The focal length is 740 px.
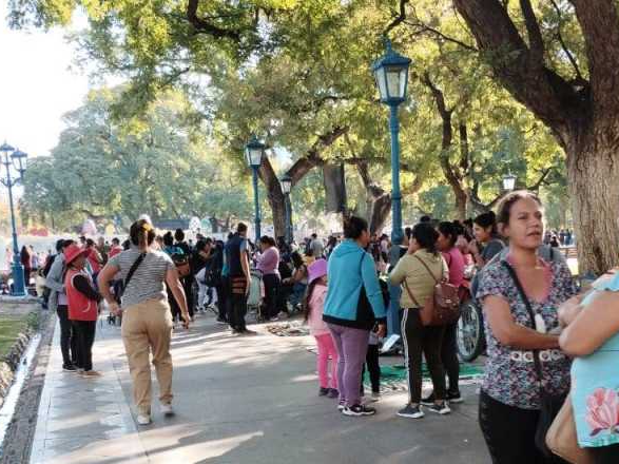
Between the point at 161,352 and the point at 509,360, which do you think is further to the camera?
the point at 161,352

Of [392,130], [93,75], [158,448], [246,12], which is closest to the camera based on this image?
[158,448]

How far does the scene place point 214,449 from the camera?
5783 millimetres

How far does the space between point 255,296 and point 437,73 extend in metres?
7.03

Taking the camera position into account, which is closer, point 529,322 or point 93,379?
point 529,322

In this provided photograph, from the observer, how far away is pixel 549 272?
3190 mm

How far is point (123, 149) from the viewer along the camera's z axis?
170 feet

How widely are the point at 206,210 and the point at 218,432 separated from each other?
161ft

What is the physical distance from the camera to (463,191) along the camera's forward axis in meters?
20.4

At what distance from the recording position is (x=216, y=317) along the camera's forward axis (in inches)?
603

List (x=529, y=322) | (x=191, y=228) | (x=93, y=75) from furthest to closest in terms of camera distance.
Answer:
(x=191, y=228)
(x=93, y=75)
(x=529, y=322)

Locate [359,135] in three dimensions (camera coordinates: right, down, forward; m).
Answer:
(1.48, -2.86, 21.89)

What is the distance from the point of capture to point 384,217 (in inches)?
1070

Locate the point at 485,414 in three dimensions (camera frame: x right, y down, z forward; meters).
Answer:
(0.78, 0.82, 3.25)

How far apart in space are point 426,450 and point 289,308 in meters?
10.6

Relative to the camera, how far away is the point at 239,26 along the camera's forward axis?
12918mm

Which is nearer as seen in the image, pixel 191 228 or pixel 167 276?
pixel 167 276

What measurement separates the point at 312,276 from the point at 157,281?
164cm

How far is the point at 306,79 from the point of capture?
21.2 metres

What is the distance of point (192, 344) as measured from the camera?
11643 mm

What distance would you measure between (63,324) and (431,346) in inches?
227

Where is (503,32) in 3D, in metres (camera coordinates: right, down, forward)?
(2.37, -2.44, 8.91)

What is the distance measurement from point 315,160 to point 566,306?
885 inches
